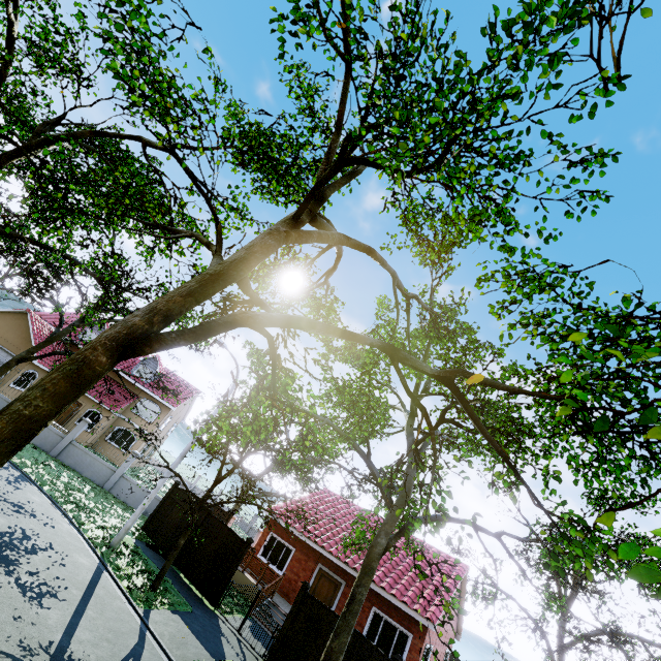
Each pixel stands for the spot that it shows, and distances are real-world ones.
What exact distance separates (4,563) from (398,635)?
15040 mm

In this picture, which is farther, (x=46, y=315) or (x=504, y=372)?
(x=46, y=315)

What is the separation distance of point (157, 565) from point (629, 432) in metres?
16.8

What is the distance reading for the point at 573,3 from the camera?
12.8ft

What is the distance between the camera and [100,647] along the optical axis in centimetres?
757

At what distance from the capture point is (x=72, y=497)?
50.7 feet

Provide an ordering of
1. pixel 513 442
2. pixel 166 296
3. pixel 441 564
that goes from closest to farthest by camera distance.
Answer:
1. pixel 166 296
2. pixel 513 442
3. pixel 441 564

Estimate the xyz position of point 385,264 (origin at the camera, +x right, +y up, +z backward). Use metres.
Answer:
(1.49, 1.77, -8.94)

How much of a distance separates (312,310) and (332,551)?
12609mm

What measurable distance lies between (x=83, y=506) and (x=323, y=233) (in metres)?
16.7

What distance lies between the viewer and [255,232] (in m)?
11.2

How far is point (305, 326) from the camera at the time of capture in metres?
5.36

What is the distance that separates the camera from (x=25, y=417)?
12.6 ft

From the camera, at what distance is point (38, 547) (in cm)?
979

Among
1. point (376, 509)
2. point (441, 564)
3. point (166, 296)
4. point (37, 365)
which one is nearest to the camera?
point (166, 296)

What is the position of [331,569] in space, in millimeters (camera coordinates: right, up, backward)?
(27, -12536, -17328)

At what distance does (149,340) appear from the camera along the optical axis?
4.65 metres

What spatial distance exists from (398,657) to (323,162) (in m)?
14.4

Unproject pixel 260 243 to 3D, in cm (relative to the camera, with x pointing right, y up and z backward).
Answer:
(-121, 152, -574)

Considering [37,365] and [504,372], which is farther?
[37,365]

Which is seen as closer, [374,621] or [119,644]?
[119,644]

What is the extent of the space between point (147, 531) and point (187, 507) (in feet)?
7.48

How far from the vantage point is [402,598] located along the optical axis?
15117mm
